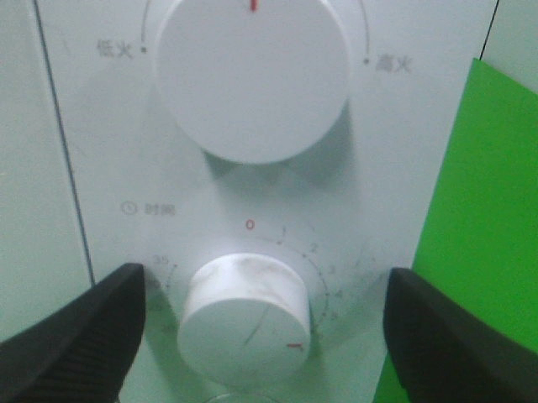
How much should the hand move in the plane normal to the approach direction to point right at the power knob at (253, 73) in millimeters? left by 4 / up by 64
